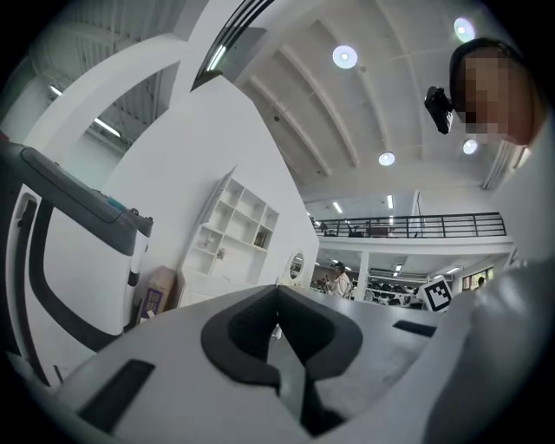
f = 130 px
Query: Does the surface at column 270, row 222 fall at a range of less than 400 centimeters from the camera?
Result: Yes
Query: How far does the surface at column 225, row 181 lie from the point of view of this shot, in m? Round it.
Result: 1.26 meters
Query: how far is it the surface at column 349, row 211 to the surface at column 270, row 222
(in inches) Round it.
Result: 240 inches
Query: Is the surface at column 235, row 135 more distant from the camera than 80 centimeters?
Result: Yes
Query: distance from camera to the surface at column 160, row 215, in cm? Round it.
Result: 116 centimeters
